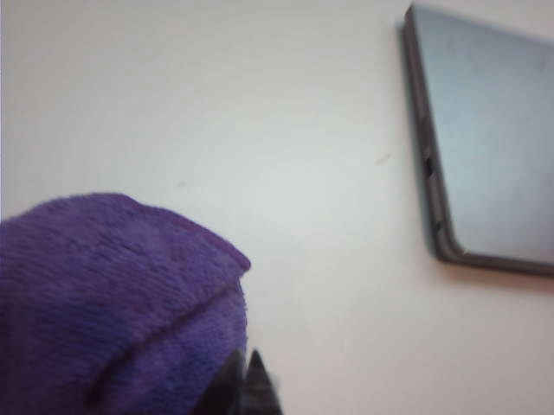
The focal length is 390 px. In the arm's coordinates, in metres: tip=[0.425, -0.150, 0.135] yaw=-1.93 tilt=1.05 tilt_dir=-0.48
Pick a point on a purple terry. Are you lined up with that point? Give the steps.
Purple terry: at (104, 303)
Spot straight below the gripper: (214, 399)
Gap right in the image ≈ -0.041 m
Gap up in the image ≈ 0.021 m
Image right, in the arm's axes = (cos(yaw), sin(yaw)) = (cos(-1.93), sin(-1.93)) = (-0.352, -0.936)
Image up, in the arm's axes = (-sin(yaw), cos(yaw)) = (0.936, -0.352)
Move = gap right · image right + gap up · image up = -0.041 · (-0.352, -0.936) + 0.021 · (0.936, -0.352) = (0.034, 0.031) m
Target = tip + move = (0.425, -0.150) + (0.034, 0.031) = (0.459, -0.119) m
Distance to move = √(0.034² + 0.031²) = 0.046 m
Lined up (within 0.02 m)? 0.046 ≥ 0.02, so no
